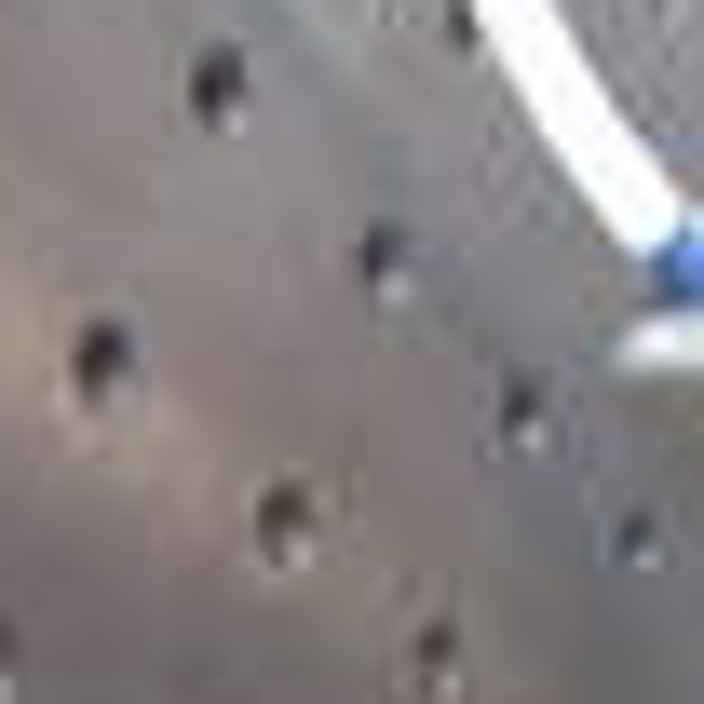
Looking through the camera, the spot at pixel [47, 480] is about 133 mm away.
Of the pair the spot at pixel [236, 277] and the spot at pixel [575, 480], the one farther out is the spot at pixel [575, 480].
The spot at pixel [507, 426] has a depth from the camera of 175 mm.
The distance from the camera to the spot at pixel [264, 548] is 152 mm.
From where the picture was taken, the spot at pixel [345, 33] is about 153 mm away.
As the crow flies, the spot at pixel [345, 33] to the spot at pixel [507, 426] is 44 mm.
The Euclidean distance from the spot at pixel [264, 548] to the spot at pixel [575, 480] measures 43 mm.
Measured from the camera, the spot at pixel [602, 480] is 177 mm away.
